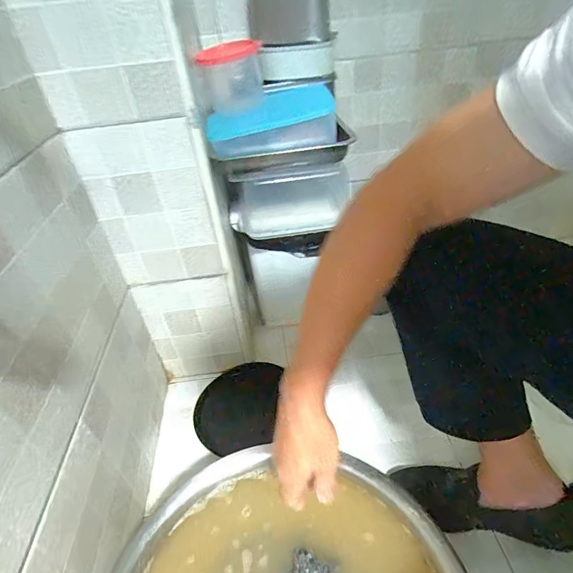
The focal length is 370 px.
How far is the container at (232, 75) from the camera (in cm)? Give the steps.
Edges: (228, 41), (228, 112)
Physical span: about 12.8 cm
Span in the image = 112 - 41 = 71 px
Depth = focal length * physical span / span in the image = 370 * 12.8 / 71 = 66.7 cm
